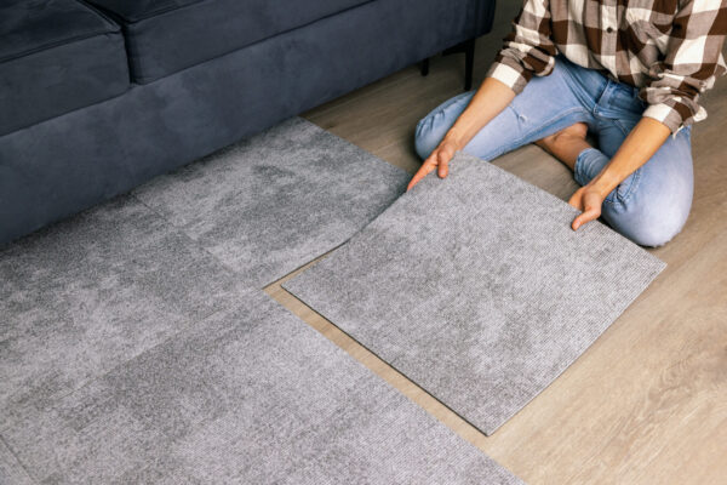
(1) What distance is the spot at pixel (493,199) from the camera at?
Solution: 218 cm
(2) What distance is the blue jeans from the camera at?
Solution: 235 cm
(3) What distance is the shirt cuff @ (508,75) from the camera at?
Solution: 233 cm
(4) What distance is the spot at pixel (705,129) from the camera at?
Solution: 260 cm
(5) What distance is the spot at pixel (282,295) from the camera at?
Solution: 211 cm
